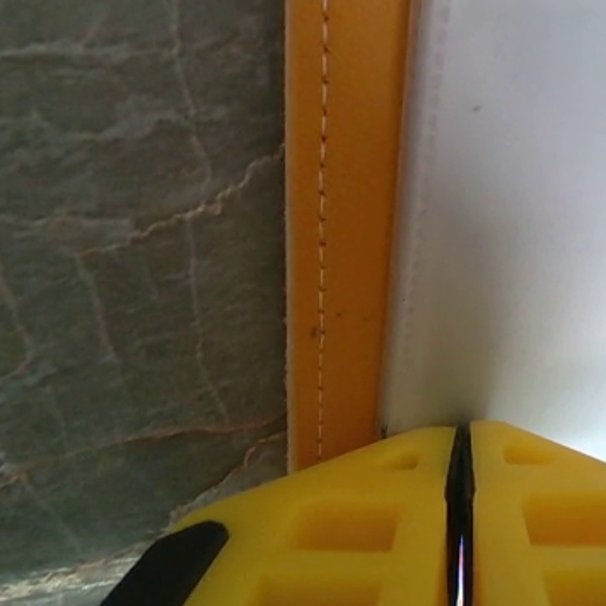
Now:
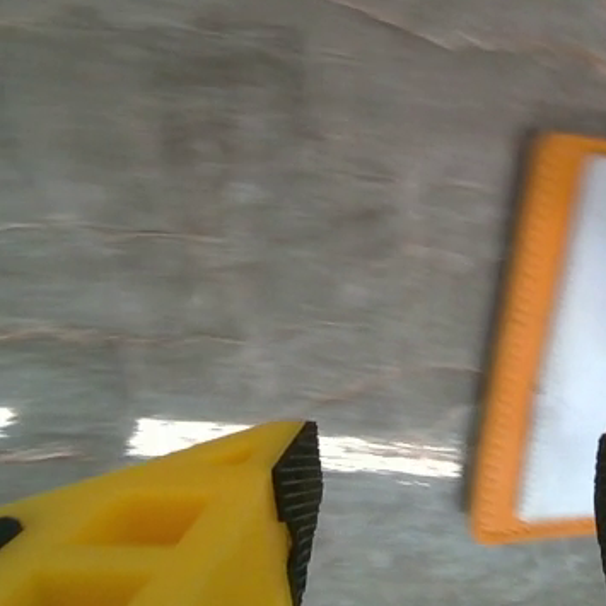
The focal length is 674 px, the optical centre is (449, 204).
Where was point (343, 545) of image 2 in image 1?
out of view
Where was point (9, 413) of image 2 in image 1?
out of view
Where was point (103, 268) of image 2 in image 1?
out of view
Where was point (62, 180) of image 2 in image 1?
out of view
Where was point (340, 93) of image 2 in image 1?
out of view
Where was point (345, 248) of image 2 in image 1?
out of view
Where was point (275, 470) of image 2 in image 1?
on the gripper
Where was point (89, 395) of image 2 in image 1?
out of view
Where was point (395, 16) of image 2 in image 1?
out of view
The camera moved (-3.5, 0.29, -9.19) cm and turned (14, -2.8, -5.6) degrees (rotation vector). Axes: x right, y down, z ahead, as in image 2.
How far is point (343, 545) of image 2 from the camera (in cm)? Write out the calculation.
Same point in image 1: out of view, so can't triangulate
Depth by eye ~ 16.5 cm
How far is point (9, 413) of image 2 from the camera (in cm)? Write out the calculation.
Same point in image 1: out of view, so can't triangulate
Depth by eye ~ 13.6 cm
